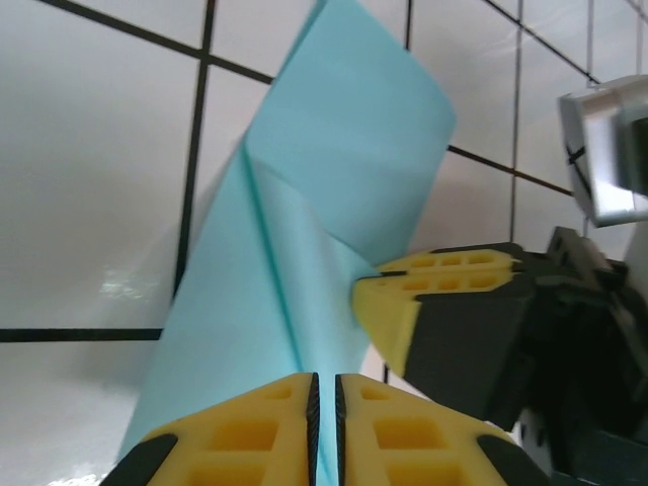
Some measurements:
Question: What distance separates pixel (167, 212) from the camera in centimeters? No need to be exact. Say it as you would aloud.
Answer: fourteen centimetres

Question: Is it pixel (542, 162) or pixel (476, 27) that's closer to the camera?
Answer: pixel (476, 27)

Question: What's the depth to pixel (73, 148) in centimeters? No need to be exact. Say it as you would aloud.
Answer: twelve centimetres

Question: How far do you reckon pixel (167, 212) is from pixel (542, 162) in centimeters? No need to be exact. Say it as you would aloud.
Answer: twenty-five centimetres

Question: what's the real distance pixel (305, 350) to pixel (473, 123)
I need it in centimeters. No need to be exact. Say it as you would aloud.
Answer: sixteen centimetres

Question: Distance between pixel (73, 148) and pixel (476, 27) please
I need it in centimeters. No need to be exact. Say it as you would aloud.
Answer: twenty-three centimetres

